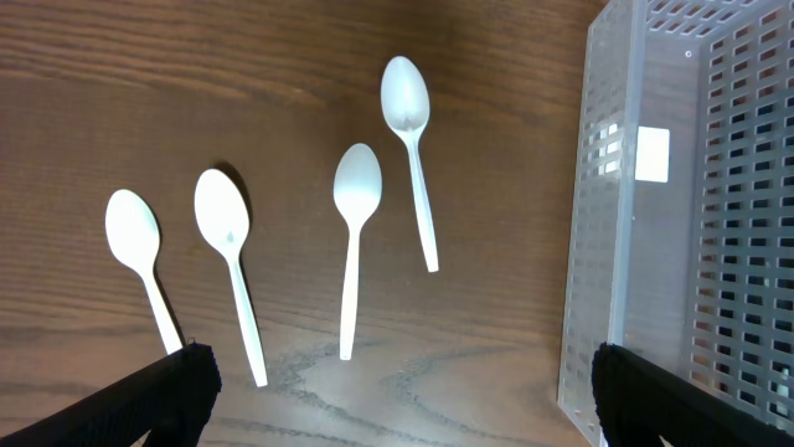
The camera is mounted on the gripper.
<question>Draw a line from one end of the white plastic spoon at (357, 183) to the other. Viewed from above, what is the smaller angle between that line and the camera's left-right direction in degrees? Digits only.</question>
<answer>90</answer>
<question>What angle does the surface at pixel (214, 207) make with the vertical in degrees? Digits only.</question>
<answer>87</answer>
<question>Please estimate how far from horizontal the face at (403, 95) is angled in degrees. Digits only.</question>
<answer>11</answer>
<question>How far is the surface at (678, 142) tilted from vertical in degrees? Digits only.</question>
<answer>89</answer>
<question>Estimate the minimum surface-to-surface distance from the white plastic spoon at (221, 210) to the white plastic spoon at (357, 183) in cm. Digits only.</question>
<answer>6</answer>
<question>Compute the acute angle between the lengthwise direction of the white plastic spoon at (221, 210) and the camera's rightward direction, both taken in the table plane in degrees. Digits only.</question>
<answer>79</answer>
